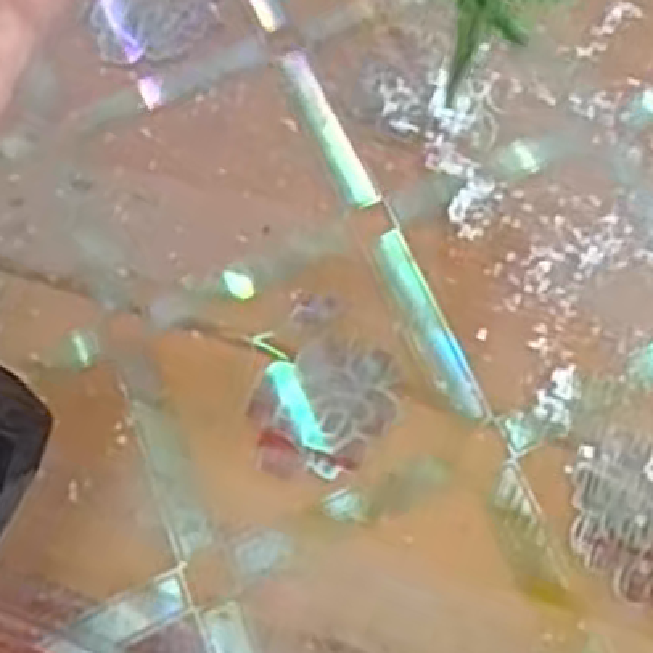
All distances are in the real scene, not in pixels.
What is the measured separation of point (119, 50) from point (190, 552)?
7.21 inches

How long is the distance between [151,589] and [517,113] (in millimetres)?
188

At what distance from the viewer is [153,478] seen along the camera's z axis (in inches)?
12.96

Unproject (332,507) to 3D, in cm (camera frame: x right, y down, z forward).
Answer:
(0.2, 4.9, 32.4)

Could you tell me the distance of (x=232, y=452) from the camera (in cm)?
33.4

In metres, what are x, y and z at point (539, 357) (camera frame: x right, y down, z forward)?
(0.061, 0.009, 0.337)

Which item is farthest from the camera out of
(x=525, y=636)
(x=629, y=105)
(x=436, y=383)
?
(x=629, y=105)

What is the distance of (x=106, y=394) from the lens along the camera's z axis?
34.2cm

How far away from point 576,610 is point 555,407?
2.19 inches

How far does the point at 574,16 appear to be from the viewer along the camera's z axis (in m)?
0.400

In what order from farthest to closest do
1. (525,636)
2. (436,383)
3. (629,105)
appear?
(629,105) > (436,383) > (525,636)

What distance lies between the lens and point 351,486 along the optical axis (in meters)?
0.327

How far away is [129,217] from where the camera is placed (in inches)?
14.68

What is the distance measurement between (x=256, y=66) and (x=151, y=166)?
5.4 centimetres

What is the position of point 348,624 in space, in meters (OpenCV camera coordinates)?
(0.006, 0.078, 0.311)

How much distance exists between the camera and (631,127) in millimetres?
376

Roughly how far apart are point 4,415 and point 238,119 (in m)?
0.174

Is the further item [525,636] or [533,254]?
[533,254]

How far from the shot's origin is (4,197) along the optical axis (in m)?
0.381

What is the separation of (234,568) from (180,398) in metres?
0.053

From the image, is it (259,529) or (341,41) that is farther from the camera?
(341,41)

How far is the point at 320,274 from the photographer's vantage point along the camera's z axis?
1.184 ft

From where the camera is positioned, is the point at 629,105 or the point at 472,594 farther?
the point at 629,105
